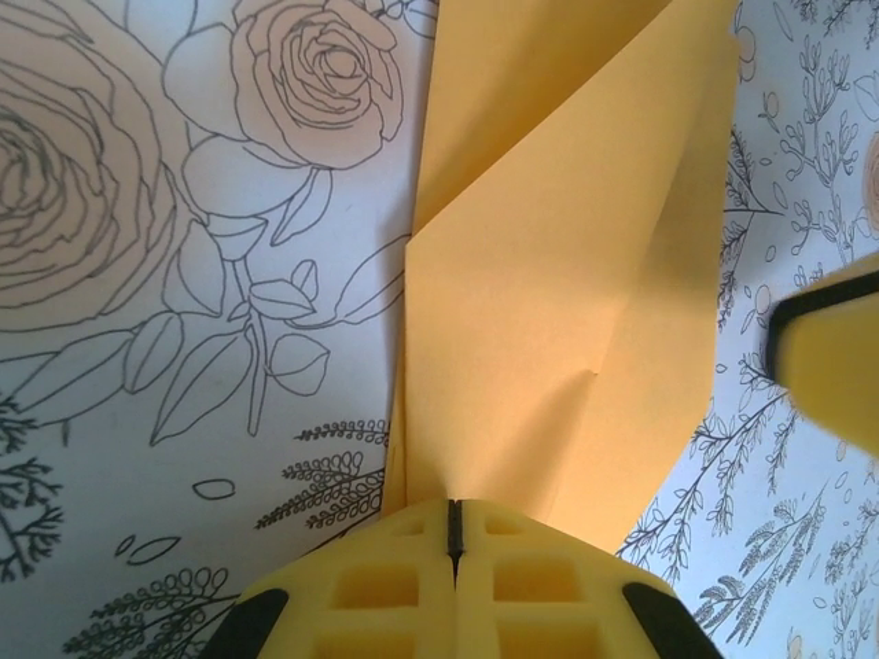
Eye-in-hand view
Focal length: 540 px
Distance and direction, both horizontal and vertical, from the gripper's aim to the orange-yellow paper sheet located at 556,356 in millimeters? No need to be exact. Just the number. Count left and up as positive. Answer: [-20, 22]
How far in front of the tool tip does the orange-yellow paper sheet located at 556,356 sit along the gripper's axis, ignoring sideways offset in millimeters? No need to be exact. Just the number. Answer: 22
